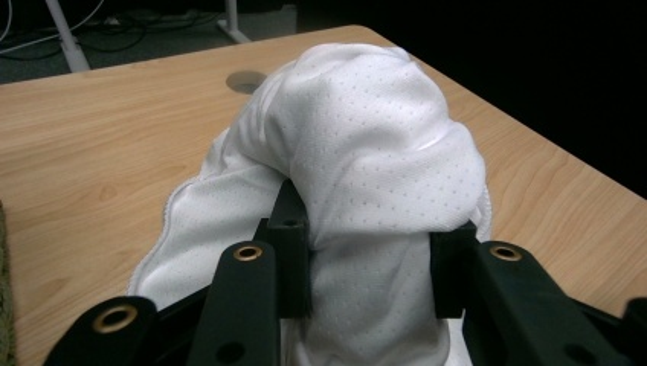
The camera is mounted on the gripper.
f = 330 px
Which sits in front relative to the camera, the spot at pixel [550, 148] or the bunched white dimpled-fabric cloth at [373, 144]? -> The bunched white dimpled-fabric cloth at [373, 144] is closer.
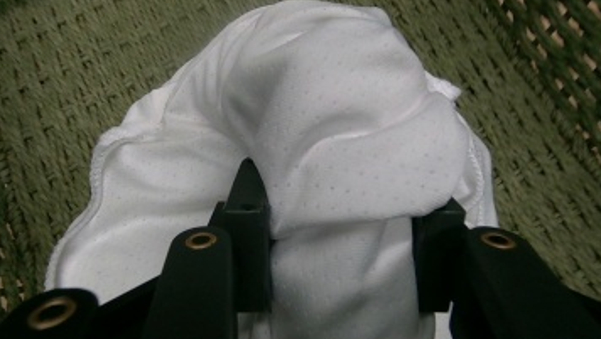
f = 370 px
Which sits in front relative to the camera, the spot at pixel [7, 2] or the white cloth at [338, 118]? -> The white cloth at [338, 118] is closer.
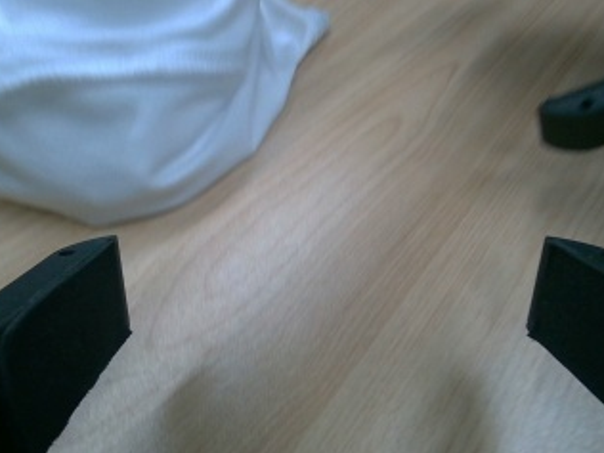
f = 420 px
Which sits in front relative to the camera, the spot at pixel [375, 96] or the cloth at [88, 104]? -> The cloth at [88, 104] is closer.
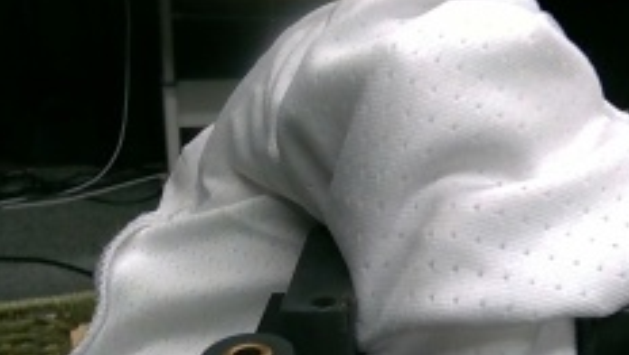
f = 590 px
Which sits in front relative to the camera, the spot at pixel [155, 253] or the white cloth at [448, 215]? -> The white cloth at [448, 215] is closer.
